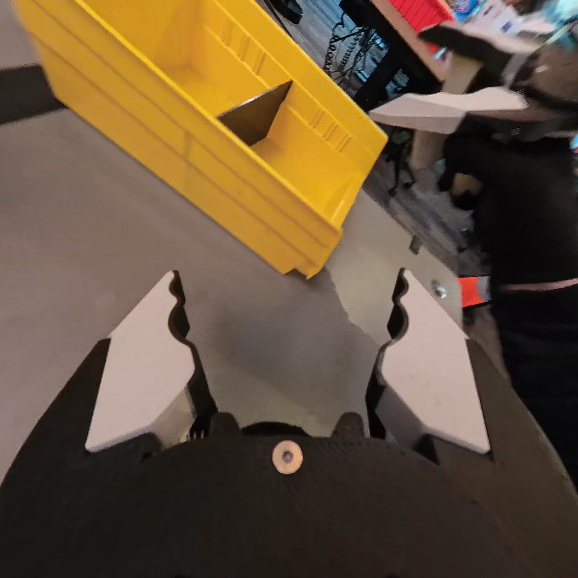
Q: Where along the depth axis is point column 397, row 343, counting from the camera? Use cm. Number only.
A: 8.0
Q: How far apart are point column 183, row 53 and point column 397, row 343 in real space, point to point? Use cm. Number only.
A: 42.6
Q: Find the real distance, not the image one, between point column 511, row 122 and point column 300, row 179. Use cm. Number only.
A: 23.8
Q: Report the depth value at point column 132, row 64. Use cm. Number only.
A: 15.8
Q: Which is farther away in this picture, point column 80, row 27 or point column 300, row 179?
A: point column 300, row 179
Q: Point column 511, row 122 or point column 183, row 53: which one is nearer the camera?
A: point column 511, row 122
Q: What distance separates point column 554, row 244 from the camera? Use cm. Number only.
A: 21.0
Q: how far away is point column 554, row 244 from point column 132, row 64
Use cm. Number only.
A: 35.3
